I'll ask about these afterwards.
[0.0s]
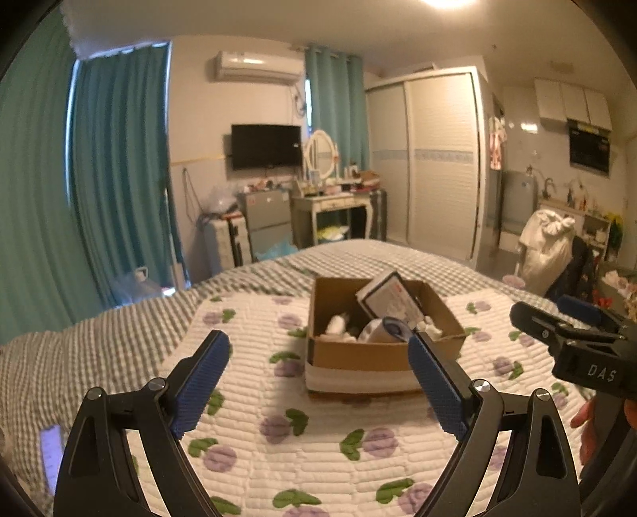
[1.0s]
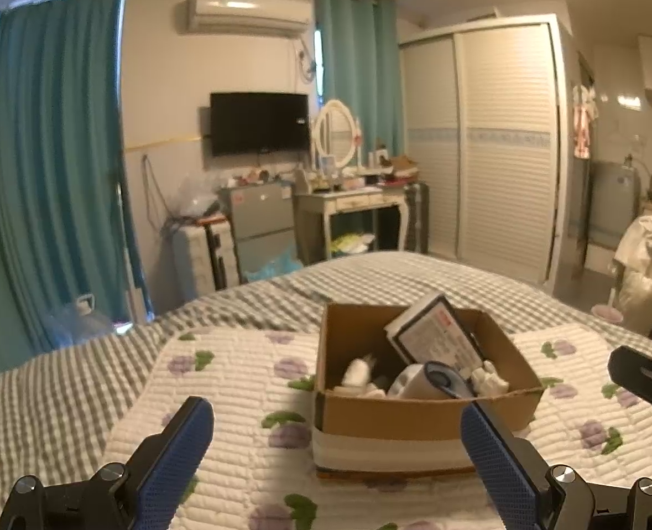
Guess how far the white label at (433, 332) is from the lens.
0.37 meters
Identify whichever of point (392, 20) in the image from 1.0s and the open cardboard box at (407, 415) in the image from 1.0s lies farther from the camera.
point (392, 20) in the image from 1.0s
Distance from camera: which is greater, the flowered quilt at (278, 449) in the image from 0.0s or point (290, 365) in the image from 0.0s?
point (290, 365) in the image from 0.0s
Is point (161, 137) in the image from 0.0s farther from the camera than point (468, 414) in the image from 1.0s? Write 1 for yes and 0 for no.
1
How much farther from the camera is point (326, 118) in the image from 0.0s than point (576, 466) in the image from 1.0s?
2.08 meters
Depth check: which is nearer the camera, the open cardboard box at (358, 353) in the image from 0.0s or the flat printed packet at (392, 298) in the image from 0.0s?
the open cardboard box
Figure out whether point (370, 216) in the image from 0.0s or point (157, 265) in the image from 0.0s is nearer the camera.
point (157, 265) in the image from 0.0s
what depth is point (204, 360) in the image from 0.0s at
0.09 meters
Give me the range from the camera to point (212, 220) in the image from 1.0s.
1.77 meters
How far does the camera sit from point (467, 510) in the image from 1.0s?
0.24 meters
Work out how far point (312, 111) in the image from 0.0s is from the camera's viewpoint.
2.23 meters
